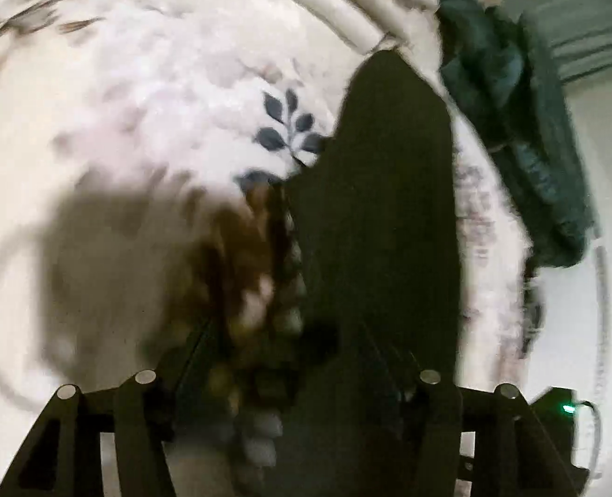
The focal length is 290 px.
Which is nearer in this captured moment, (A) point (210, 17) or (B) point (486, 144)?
(A) point (210, 17)

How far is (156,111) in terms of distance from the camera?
0.159 metres

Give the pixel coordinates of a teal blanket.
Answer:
[518,124]

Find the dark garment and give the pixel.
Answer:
(382, 255)

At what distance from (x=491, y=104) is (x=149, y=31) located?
0.612m

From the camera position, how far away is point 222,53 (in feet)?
0.635

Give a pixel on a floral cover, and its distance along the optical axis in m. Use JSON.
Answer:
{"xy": [171, 124], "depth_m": 0.165}

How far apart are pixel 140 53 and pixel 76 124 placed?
2.99 inches

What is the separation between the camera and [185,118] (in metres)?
0.171

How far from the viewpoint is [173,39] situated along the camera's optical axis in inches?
6.53

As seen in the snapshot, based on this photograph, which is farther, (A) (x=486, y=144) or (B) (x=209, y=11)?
(A) (x=486, y=144)

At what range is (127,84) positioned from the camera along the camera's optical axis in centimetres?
14.5

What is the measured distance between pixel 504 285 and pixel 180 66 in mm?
637

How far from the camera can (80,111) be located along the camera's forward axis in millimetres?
125

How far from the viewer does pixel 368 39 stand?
296mm

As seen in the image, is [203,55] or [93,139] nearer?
[93,139]

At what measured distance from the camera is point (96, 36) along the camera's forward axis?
0.404 feet

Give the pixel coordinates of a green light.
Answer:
(565,408)

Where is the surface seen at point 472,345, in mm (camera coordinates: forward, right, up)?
(359, 254, -145)

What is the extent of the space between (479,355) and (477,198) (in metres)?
0.262

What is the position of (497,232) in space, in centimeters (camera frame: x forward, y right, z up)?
(48.3, 39.1, 3.1)
